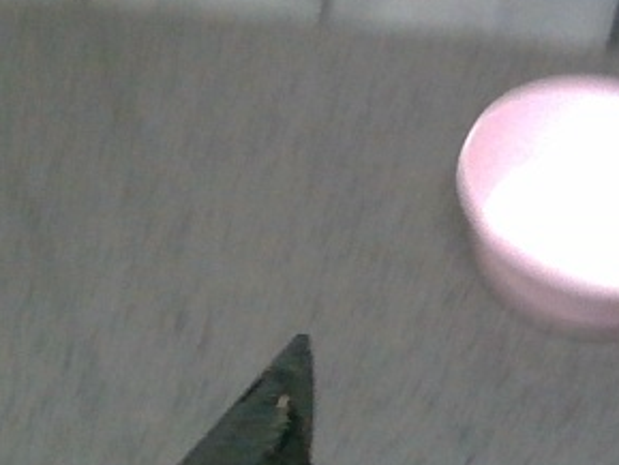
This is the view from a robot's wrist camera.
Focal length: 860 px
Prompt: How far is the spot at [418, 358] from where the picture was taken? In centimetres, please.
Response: 34.7 cm

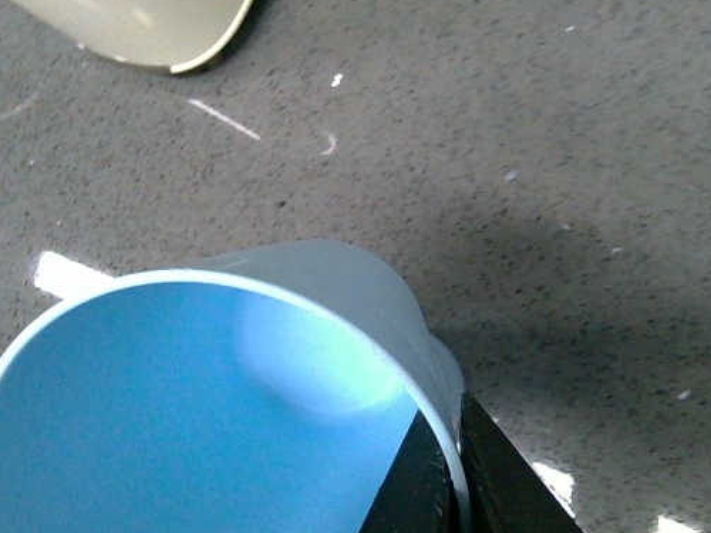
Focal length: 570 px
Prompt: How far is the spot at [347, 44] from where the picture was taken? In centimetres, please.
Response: 30.7 cm

